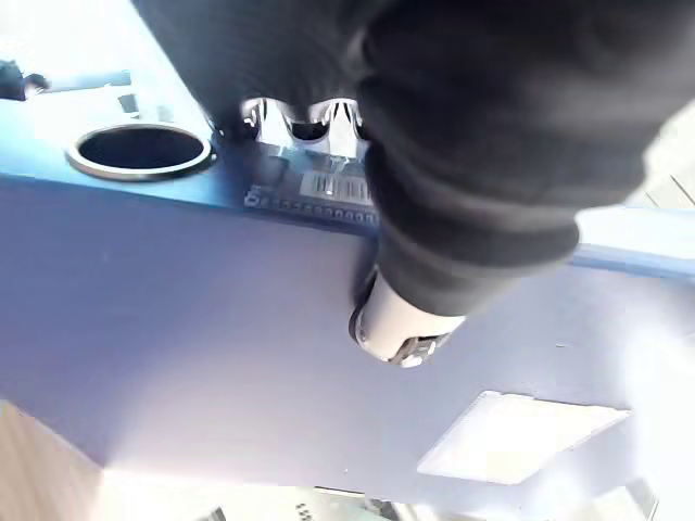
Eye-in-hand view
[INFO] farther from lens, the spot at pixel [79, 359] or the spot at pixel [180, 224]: the spot at pixel [79, 359]
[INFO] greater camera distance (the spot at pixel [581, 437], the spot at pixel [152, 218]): the spot at pixel [581, 437]
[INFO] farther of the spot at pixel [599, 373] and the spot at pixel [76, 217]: the spot at pixel [599, 373]
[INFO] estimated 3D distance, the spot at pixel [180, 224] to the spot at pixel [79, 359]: 0.09 metres
